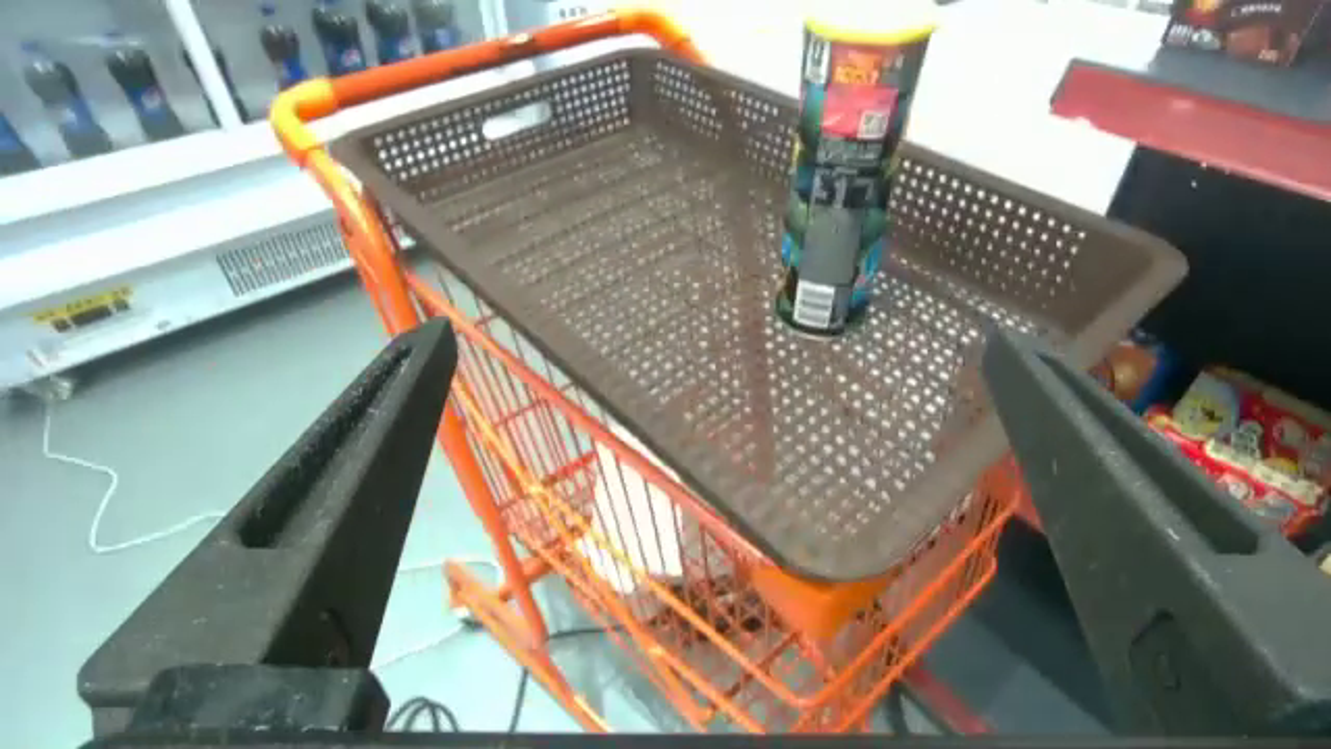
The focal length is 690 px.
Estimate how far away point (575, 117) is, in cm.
68.3
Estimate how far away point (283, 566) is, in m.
0.075
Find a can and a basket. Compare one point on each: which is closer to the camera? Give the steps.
Can: pixel (862, 61), depth: about 36.4 cm
Basket: pixel (658, 173), depth: about 66.0 cm
Depths: 36.4 < 66.0
Closer: can
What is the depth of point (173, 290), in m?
1.464
